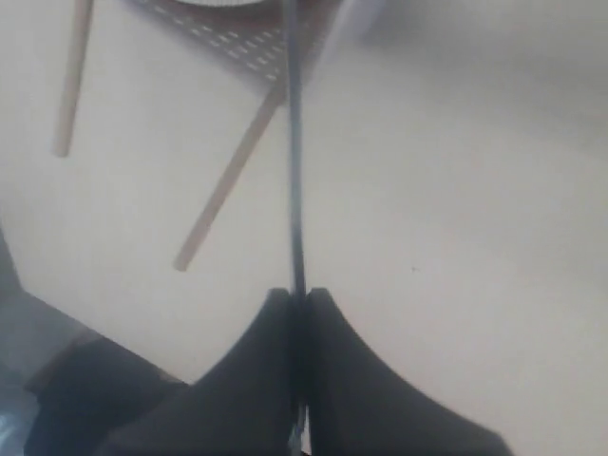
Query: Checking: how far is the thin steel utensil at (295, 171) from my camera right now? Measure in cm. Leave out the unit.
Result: 32.7
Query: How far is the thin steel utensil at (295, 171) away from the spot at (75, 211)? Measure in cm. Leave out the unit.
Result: 28.5
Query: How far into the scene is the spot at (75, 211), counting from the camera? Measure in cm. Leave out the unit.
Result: 49.0
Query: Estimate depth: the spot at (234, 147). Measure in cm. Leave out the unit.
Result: 34.5
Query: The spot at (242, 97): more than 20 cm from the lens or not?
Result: yes
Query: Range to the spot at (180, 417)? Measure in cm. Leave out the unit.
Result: 6.1
